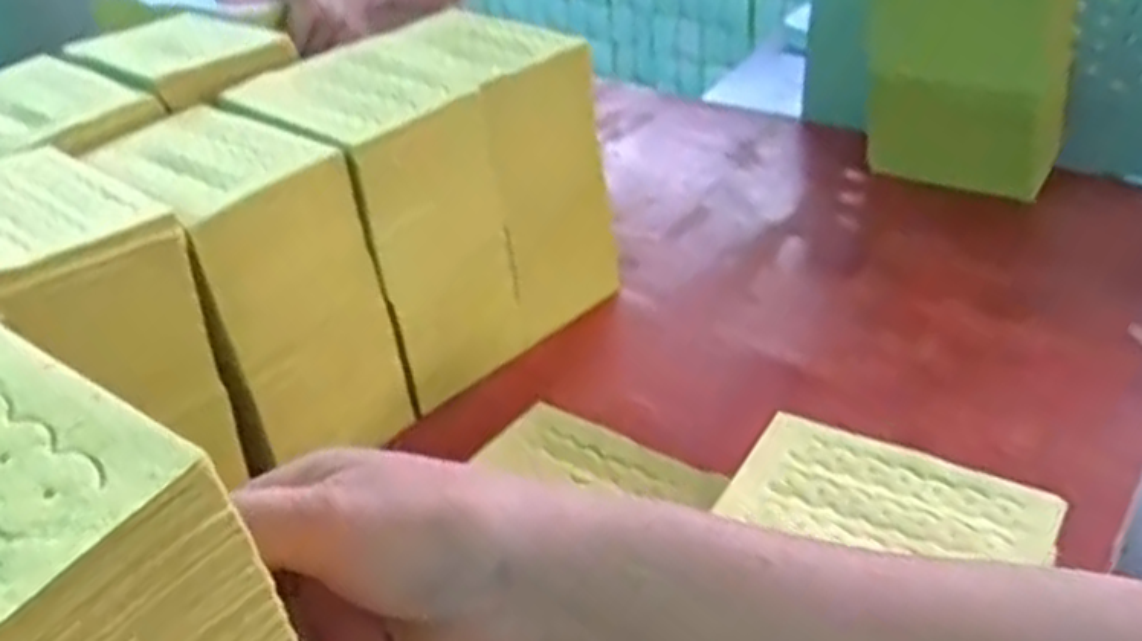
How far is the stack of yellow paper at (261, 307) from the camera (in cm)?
72.4
